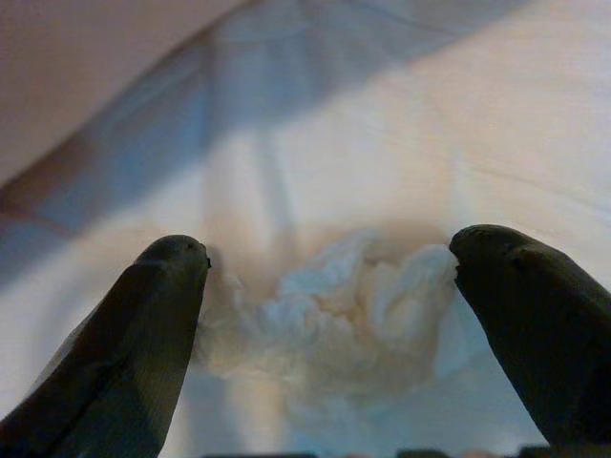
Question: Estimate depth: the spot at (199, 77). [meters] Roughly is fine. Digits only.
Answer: 0.13

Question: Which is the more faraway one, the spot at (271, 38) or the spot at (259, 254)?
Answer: spot at (271, 38)

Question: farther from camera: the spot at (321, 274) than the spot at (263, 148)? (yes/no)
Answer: No.

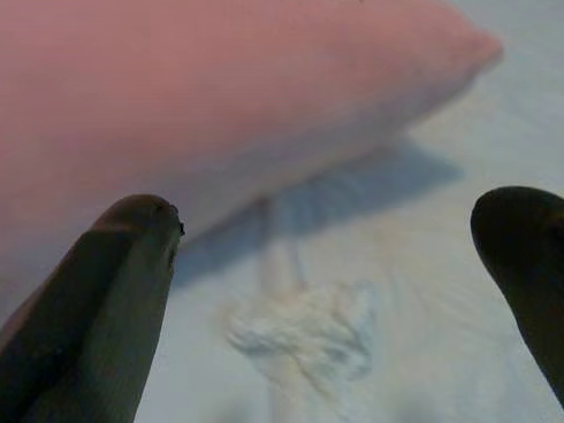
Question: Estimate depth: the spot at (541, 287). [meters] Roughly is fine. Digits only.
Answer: 0.08

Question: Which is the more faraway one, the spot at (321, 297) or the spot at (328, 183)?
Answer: spot at (328, 183)

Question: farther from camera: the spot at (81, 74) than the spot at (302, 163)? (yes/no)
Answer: No.

